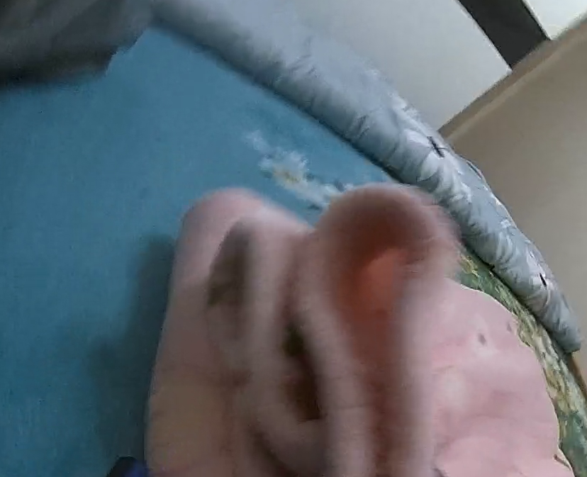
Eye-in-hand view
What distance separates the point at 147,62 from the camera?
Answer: The depth is 371 mm.
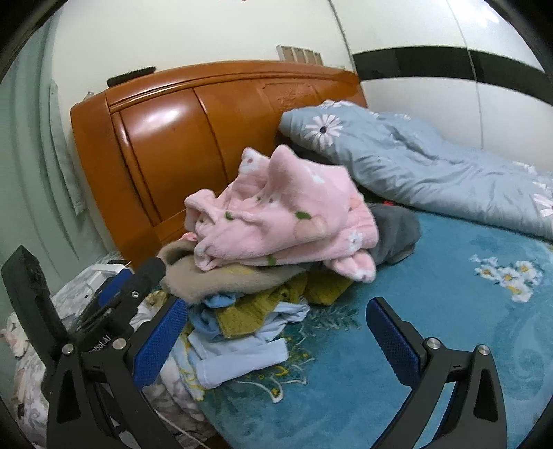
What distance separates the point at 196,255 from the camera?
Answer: The depth is 289 mm.
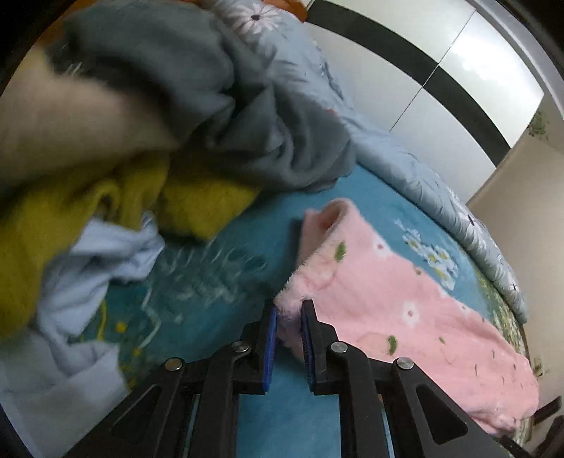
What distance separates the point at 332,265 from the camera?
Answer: The depth is 153 mm.
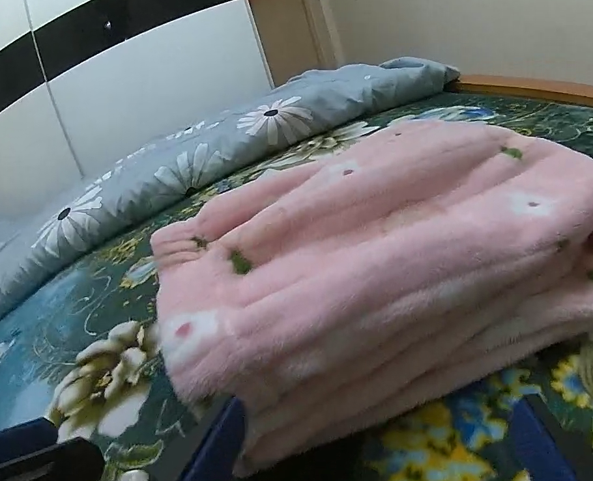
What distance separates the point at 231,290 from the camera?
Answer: The depth is 186 mm.
